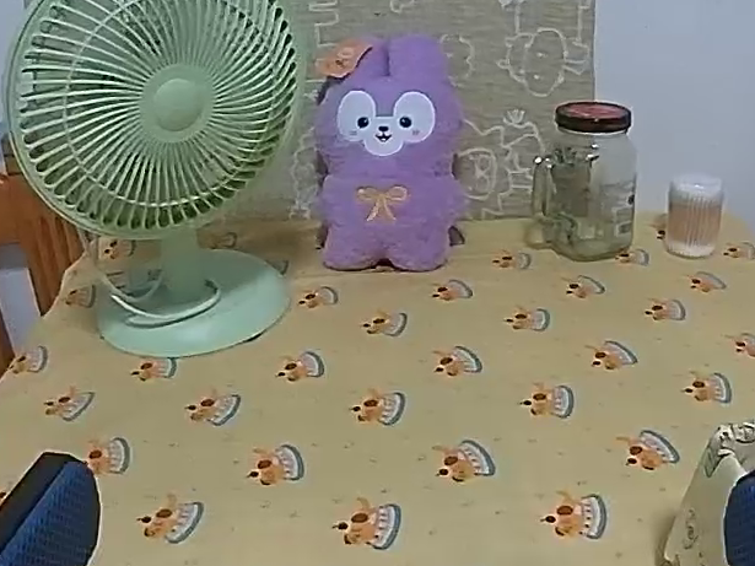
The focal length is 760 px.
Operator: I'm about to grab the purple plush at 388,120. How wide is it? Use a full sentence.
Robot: The real-world width of the purple plush at 388,120 is close to 12.8 cm.
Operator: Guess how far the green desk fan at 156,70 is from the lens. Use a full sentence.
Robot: The scene depth at the green desk fan at 156,70 is 46.7 cm.
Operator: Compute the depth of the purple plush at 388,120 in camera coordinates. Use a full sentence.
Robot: The scene depth at the purple plush at 388,120 is 69.4 cm.
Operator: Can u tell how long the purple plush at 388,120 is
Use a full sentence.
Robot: The length of the purple plush at 388,120 is about 21.6 cm.
